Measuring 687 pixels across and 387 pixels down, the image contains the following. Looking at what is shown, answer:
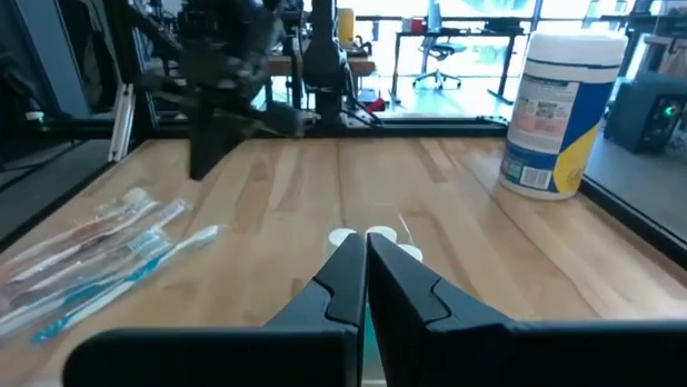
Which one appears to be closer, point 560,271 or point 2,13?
point 560,271

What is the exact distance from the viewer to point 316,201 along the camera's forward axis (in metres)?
0.480

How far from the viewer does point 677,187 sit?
2.260 metres

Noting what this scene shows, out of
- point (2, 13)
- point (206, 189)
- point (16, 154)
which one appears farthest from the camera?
point (2, 13)

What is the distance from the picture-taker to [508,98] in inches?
150.98

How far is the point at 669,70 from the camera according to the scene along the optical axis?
9.550 feet

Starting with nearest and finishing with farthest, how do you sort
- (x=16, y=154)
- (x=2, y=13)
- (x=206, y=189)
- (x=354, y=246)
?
(x=354, y=246), (x=206, y=189), (x=16, y=154), (x=2, y=13)

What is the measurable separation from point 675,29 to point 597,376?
13.551ft

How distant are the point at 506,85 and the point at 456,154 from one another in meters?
4.047

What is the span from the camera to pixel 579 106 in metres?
0.426

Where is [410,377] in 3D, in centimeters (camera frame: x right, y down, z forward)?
(1.3, 3.5, 6.9)

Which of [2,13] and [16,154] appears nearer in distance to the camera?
[16,154]

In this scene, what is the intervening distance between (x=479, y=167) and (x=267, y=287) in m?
0.402

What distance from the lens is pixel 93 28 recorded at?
82.71 inches

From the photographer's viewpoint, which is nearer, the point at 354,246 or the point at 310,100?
the point at 354,246

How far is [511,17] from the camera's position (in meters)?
4.028

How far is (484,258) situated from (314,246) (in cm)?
18.0

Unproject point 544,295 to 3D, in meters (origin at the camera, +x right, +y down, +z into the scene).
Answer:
(0.183, 0.093, 0.333)

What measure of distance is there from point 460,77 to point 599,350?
180.52 inches

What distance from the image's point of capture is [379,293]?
89mm

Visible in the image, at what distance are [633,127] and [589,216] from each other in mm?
3030

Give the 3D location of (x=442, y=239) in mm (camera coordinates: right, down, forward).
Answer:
(112, 52, 410)

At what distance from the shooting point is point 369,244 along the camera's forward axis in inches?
3.83
